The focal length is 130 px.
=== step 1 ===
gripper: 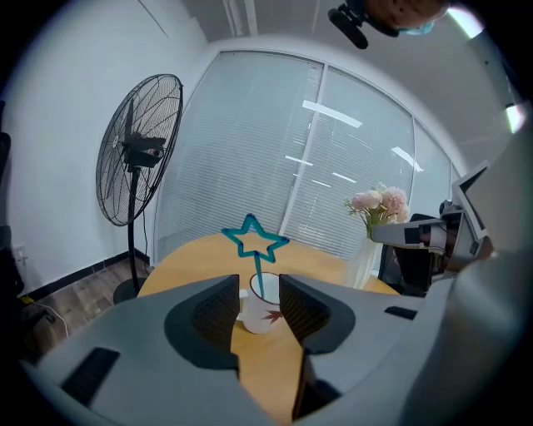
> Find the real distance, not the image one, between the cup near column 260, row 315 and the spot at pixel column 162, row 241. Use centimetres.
128.3 cm.
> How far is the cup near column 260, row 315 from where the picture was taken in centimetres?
15.9 cm.
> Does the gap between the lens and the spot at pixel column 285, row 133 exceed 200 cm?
No.
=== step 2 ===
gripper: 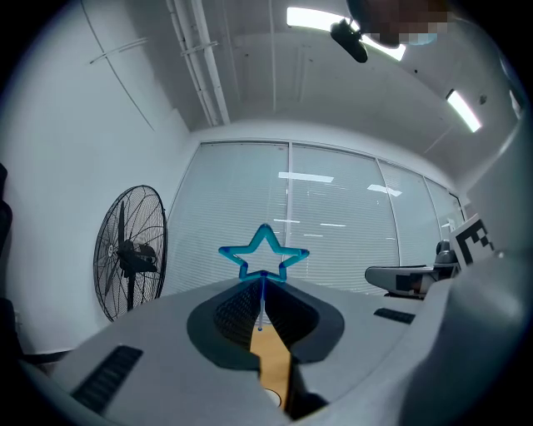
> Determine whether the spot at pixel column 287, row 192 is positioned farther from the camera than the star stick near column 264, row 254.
Yes.
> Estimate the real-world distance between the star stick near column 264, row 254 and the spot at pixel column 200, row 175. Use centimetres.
101.6 cm.
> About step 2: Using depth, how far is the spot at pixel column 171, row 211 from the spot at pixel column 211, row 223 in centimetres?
47.9 cm.
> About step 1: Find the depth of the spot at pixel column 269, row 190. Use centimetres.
87.7 cm.
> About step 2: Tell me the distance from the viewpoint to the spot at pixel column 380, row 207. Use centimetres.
100.5 cm.
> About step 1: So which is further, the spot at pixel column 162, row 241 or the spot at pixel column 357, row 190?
The spot at pixel column 162, row 241.
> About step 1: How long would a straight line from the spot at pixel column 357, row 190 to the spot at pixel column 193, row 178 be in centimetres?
128.0 cm.
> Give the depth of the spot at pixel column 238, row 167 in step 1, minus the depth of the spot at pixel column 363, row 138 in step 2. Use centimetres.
-48.4 cm.
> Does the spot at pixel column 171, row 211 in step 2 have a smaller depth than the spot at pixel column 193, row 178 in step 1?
No.
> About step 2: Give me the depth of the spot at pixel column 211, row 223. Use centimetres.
101.6 cm.
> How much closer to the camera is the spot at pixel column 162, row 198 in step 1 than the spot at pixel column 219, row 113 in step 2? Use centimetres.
43.6 cm.
